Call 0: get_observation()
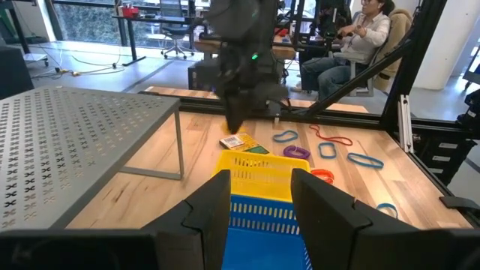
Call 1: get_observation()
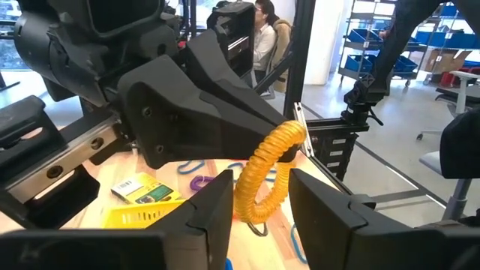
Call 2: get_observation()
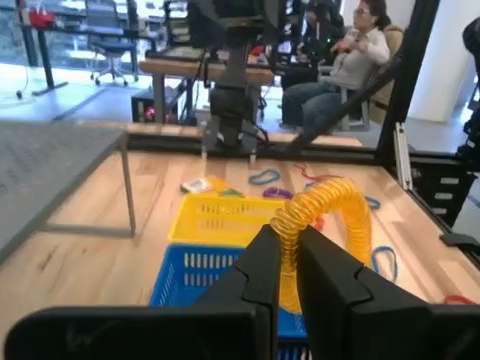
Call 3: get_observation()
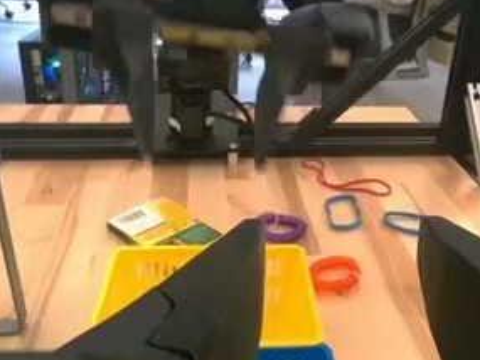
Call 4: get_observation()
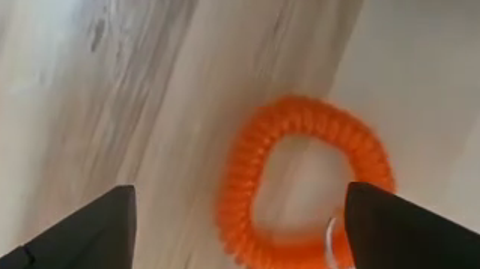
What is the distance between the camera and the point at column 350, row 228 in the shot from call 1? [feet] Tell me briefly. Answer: Roughly 0.2 feet from the viewpoint.
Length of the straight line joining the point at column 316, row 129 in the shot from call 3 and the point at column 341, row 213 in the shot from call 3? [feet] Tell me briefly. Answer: roughly 0.5 feet
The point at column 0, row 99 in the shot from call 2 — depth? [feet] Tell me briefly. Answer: Roughly 12.0 feet from the viewpoint.
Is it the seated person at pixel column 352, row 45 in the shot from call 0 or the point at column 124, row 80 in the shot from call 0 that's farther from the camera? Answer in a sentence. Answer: The point at column 124, row 80 in the shot from call 0 is the farther one.
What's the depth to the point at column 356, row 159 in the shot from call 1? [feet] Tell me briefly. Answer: About 7.6 feet.
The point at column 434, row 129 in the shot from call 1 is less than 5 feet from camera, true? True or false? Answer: false
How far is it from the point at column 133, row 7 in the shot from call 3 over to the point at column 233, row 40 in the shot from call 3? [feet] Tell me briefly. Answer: Around 0.2 feet.
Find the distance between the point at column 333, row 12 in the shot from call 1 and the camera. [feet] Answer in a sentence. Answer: The camera is 11.9 feet from the point at column 333, row 12 in the shot from call 1.
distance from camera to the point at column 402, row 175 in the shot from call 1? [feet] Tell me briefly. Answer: Its depth is about 6.9 feet.
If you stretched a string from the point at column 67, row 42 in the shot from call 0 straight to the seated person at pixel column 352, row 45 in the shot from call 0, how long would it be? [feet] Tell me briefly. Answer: approx 16.0 feet
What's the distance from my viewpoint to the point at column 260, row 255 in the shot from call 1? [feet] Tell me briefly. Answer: Maybe 1.1 feet.
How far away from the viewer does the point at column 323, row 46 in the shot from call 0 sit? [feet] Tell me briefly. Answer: Its depth is about 7.5 feet.
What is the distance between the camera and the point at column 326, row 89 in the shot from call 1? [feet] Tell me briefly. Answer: About 13.4 feet.
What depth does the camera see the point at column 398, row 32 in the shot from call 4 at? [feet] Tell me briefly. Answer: That's 0.5 feet.
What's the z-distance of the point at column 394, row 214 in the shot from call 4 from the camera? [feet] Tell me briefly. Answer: The depth is 0.3 feet.
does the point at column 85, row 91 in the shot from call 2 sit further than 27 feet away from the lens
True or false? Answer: false
